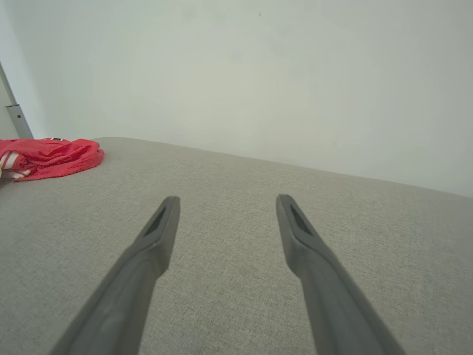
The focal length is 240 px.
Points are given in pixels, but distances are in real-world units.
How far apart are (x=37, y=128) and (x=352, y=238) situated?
1301 millimetres

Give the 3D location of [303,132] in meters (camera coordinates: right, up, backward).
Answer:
(0.151, 0.103, -0.555)

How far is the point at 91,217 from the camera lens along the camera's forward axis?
0.279 metres

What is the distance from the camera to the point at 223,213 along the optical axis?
27.7 centimetres

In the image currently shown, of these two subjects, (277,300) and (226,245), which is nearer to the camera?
(277,300)

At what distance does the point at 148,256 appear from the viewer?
3.03 inches

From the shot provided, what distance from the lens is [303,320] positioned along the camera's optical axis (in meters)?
0.165

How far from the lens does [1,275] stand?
0.216 meters

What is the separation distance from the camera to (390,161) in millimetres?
497

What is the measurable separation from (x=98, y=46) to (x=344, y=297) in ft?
2.947

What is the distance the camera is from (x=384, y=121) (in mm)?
476

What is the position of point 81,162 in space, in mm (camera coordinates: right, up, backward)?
(-258, 25, -396)

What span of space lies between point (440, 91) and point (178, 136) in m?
0.605

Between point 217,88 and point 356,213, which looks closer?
point 356,213

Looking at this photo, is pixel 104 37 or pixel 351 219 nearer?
pixel 351 219

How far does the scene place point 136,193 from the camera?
32.1 centimetres

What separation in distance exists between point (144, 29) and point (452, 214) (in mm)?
747

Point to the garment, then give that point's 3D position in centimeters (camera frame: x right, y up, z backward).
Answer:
[38, 152], at (-33.6, 4.3, -39.8)
